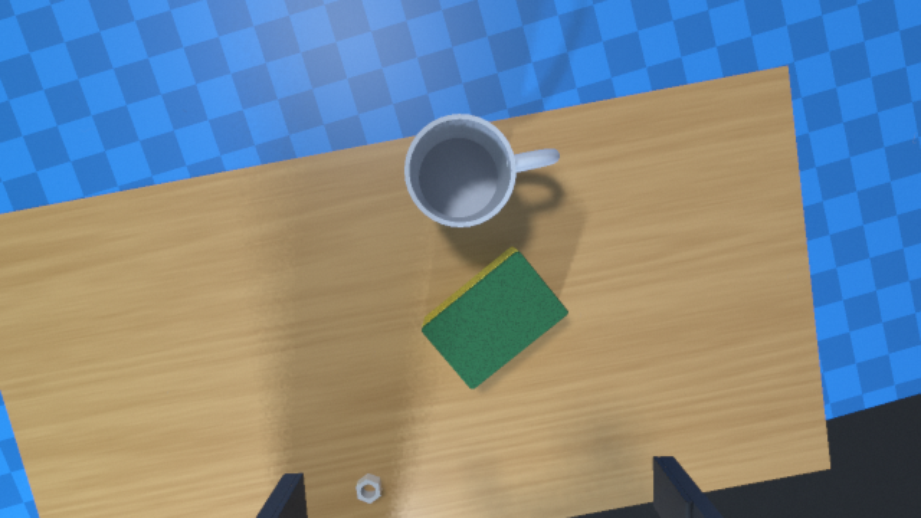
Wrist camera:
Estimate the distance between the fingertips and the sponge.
9.0 inches

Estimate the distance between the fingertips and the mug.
11.3 inches

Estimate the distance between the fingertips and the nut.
12.6 inches

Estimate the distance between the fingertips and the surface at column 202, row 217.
13.7 inches

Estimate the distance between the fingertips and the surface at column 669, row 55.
14.8 inches

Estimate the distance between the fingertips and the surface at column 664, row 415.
13.2 inches

